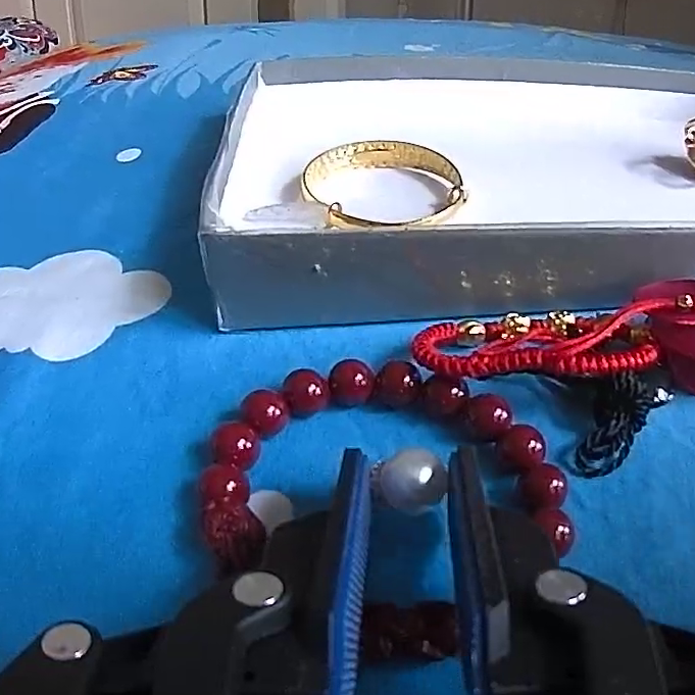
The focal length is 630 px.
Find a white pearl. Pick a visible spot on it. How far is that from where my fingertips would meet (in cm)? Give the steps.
Where the fingertips would meet: at (408, 480), depth ≈ 13.1 cm
White pearl: at (409, 480), depth ≈ 12.0 cm
Ahead = object depth - fingertip depth = 12.0 - 13.1 = -1.1 cm
Right of the fingertips ≈ 0.0 cm
Down from the fingertips ≈ -0.3 cm
Distance = √(ahead² + right² + down²) = √((-1.1)² + 0.0² + (-0.3)²) = 1.1 cm
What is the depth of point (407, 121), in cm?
29.3
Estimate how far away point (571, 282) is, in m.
0.183
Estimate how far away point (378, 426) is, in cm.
15.5
